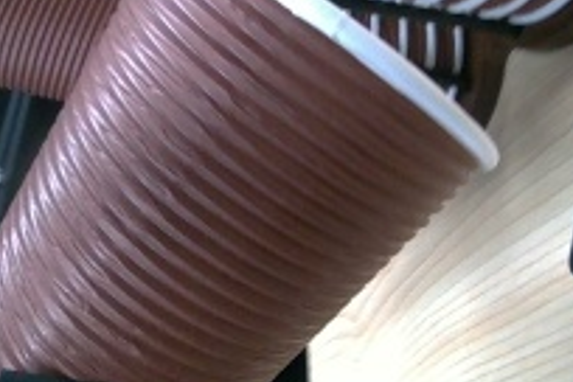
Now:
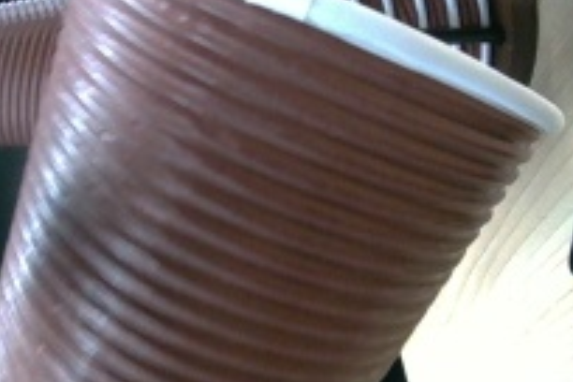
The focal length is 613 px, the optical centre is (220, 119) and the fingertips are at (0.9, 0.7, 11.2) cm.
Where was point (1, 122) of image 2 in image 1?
out of view
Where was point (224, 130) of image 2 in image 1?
[250, 104]
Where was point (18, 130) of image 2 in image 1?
[4, 72]
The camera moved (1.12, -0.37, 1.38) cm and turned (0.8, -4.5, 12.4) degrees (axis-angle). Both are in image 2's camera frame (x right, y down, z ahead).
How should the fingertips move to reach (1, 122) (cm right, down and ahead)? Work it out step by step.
In image 1: out of view, so can't triangulate
Depth by eye ≈ 26.6 cm
Right of the camera = (x - centre x) · depth / focal length = (1 - 220) · 26.6 / 613 = -9.5 cm
Down from the camera = (y - centre y) · depth / focal length = (122 - 119) · 26.6 / 613 = 0.1 cm
Offset = (right, down, depth) - fingertips = (-9.5, 0.1, 26.6) - (0.9, 0.7, 11.2) = (-10.4, -0.6, 15.4) cm
Between the fingers? no
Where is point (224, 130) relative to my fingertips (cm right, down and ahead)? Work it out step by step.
In image 1: (250, 104)
Lens distortion: small
Corrected for the turn = (250, 104) rotated by (-0.8, 4.5, -12.4) degrees = (295, 101)
Parallax in x = 295 - 224 = 71 px
Pixels from centre = 295 - 220 = 75 px
Depth = (focal length · move right - pixels from centre · move ahead) / parallax = (613 · 1.12 - 75 · 1.38) / 71 = (686.56 - 103.5) / 71 = 583.06 / 71 = 8.2 cm
Right of the camera = (x - centre x) · depth / focal length = (224 - 220) · 8.2 / 613 = 0.1 cm
Down from the camera = (y - centre y) · depth / focal length = (130 - 119) · 8.2 / 613 = 0.1 cm
Offset = (right, down, depth) - fingertips = (0.1, 0.1, 8.2) - (0.9, 0.7, 11.2) = (-0.8, -0.6, -3.0) cm
Between the fingers? maybe
